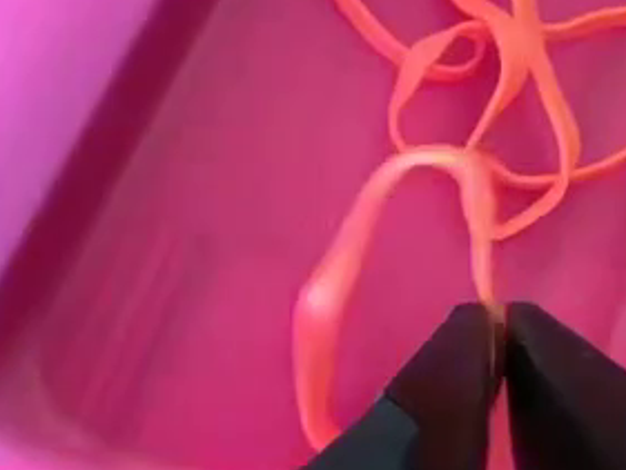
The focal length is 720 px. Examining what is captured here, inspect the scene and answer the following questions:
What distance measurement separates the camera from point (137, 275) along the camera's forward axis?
15.4 cm

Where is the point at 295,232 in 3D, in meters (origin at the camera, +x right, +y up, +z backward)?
(-0.003, 0.001, -0.152)

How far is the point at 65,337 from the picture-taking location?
0.15 metres

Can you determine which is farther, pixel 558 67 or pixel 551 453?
pixel 558 67

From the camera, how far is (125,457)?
0.15m

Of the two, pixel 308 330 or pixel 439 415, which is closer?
pixel 439 415

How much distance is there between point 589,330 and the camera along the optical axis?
14.2cm

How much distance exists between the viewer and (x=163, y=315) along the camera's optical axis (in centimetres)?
15.2

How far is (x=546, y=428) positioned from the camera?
77 mm

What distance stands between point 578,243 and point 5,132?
108 millimetres

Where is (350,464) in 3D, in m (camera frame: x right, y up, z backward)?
(0.003, -0.019, -0.061)

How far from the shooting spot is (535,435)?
82 millimetres

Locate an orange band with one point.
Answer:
[333, 288]

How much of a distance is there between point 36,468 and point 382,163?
0.09 metres

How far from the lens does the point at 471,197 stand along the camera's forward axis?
14.7 centimetres
